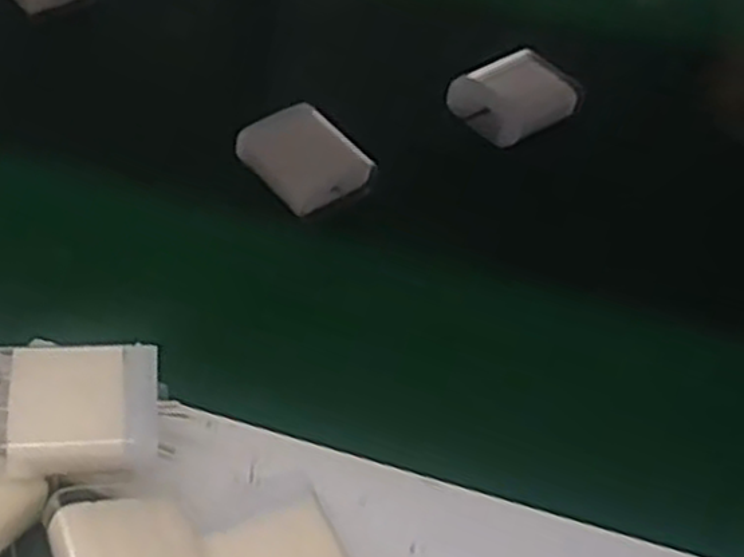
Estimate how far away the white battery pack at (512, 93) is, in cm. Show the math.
Opposite edges: (461, 122), (562, 72)
Actual size ≈ 5.4 cm
Size in the image = sqrt((562 - 461)^2 + (122 - 72)^2) = 113 px
Focal length ≈ 930 px
Depth = focal length * actual size / size in the image = 930 * 5.4 / 113 = 44.4 cm
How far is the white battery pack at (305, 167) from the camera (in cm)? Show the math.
Opposite edges: (262, 119), (345, 199)
Actual size ≈ 5.1 cm
Size in the image = sqrt((345 - 262)^2 + (199 - 119)^2) = 115 px
Depth = focal length * actual size / size in the image = 930 * 5.1 / 115 = 41.2 cm
